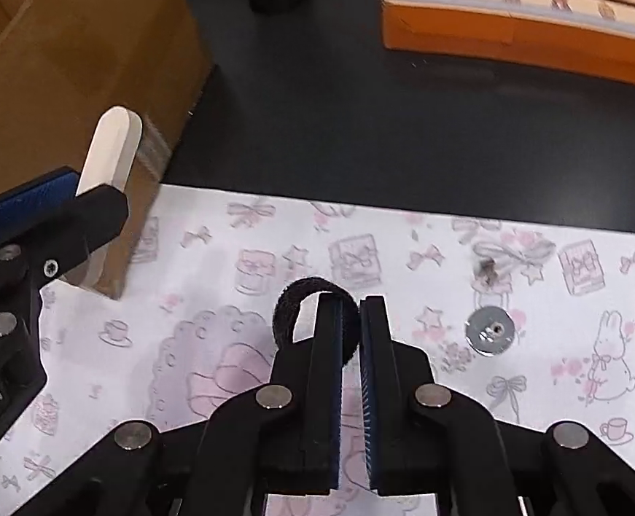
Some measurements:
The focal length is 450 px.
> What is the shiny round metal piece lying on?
The white printed sheet
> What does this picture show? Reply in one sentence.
Black gripper jaws are at a fuzzy black loop above a white sheet with pink and grey drawings on a dark table.
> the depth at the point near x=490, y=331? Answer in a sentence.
The camera is 32.2 cm from the point near x=490, y=331.
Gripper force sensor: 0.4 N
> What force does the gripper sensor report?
The gripper force sensor reports 0.4 N.
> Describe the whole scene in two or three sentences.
A black gripper reaches over a white sheet printed with bows, cups and a rabbit, with a dark fuzzy loop at its jaws. A shiny round metal piece lies on the sheet to the right. A brown cardboard box is at the upper left, and part of an orange-sided object is at the upper right, both on a dark table.
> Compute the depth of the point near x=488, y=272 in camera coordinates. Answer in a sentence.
The point near x=488, y=272 sits about 33.8 cm away.
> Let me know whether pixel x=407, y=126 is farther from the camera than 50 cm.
No.
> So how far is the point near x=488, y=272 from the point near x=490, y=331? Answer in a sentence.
The distance is about 4.8 cm.
